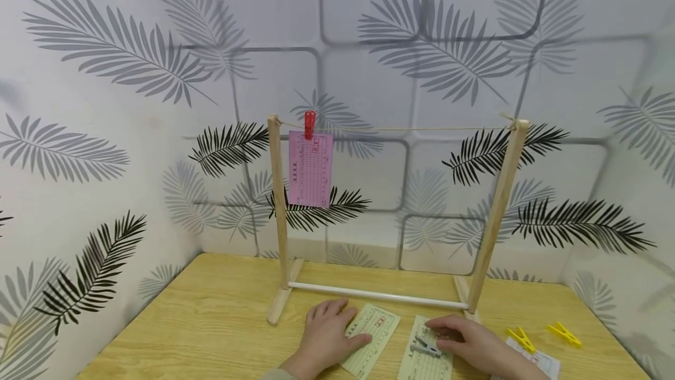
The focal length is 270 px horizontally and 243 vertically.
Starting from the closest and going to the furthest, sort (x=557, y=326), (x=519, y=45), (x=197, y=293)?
(x=519, y=45) < (x=557, y=326) < (x=197, y=293)

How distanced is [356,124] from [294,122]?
0.139 m

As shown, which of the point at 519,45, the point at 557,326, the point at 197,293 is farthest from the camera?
the point at 197,293

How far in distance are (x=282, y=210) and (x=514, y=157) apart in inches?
16.58

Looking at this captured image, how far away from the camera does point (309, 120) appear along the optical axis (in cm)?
48.2

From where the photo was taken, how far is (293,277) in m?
0.705

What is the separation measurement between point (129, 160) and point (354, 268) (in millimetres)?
600

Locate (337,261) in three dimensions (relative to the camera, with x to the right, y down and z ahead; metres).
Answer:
(0.004, 0.222, 0.766)

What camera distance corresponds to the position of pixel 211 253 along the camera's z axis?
813mm

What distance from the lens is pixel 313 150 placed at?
0.504 m

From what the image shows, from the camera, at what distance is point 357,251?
2.397 ft

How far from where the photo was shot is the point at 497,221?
48.3 centimetres

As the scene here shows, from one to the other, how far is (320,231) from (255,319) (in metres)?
0.267

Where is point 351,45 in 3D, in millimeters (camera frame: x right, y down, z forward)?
(28, -310, 524)

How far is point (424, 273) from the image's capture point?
28.09 inches

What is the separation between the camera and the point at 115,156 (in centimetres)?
55.3

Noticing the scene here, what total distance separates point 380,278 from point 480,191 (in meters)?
0.340

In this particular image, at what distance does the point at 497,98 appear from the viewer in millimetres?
529

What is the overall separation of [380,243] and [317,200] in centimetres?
25.8

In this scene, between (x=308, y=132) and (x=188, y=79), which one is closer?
(x=308, y=132)

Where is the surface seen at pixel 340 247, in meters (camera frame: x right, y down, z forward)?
(0.010, 0.171, 0.736)

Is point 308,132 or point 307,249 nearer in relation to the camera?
point 308,132

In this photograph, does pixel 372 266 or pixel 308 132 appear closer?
pixel 308 132
